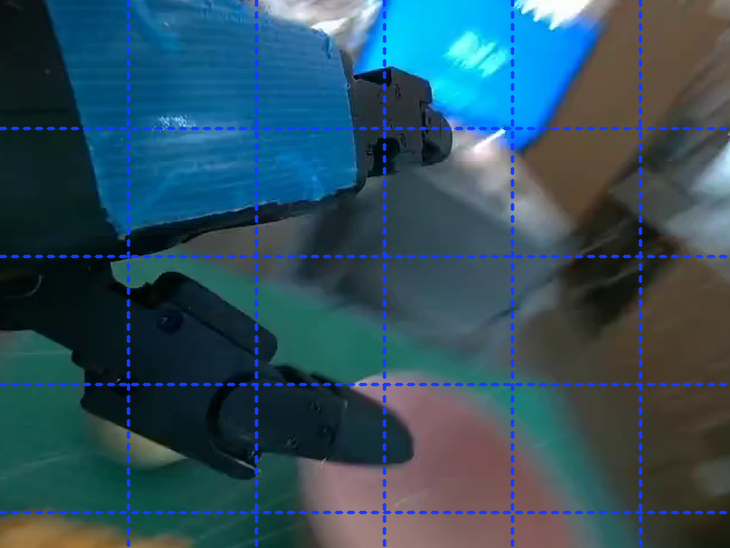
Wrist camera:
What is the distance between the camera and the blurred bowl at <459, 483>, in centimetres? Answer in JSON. {"value_cm": 37}
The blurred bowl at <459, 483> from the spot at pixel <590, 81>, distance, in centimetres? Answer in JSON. {"value_cm": 447}
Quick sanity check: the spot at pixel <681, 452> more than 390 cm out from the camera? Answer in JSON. {"value": false}
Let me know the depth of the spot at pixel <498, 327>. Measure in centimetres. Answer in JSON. {"value_cm": 113}
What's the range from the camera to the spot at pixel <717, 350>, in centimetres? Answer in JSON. {"value_cm": 201}
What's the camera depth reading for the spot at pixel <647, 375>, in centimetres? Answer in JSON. {"value_cm": 227}
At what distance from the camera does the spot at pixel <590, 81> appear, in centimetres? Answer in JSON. {"value_cm": 397}
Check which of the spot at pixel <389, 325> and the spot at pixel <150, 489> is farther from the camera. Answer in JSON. {"value": "spot at pixel <389, 325>"}
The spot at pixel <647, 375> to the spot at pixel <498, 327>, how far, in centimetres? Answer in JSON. {"value_cm": 163}
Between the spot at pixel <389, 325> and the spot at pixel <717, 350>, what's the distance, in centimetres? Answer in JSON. {"value_cm": 171}
